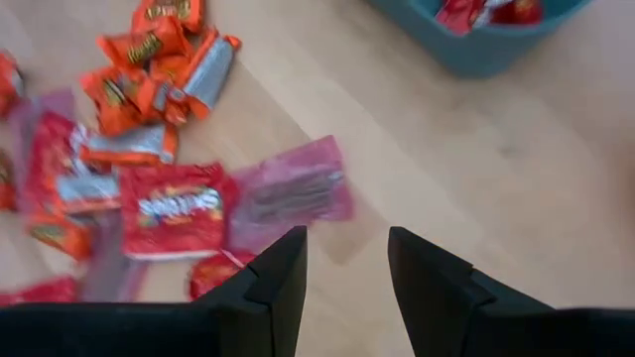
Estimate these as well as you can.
How far to the side of the end effector does the orange candy @ [131, 49] lie? I need it in m. Answer: Left: 0.168 m.
How far to the side of the end effector does the small red packet @ [180, 198] lie? I need it in m. Answer: Left: 0.119 m.
Suppose you drive the end effector forward by 0.068 m. Would you still come up short of the small red packet @ [180, 198]? Write 1 for yes and 0 for no. Answer: 1
how far ahead along the gripper direction is the orange candy @ [131, 49]
I need it in m. Answer: 0.191 m.
As the gripper's camera sees it, which way, up or down, to aim at the orange candy @ [131, 49]? Answer: Up.
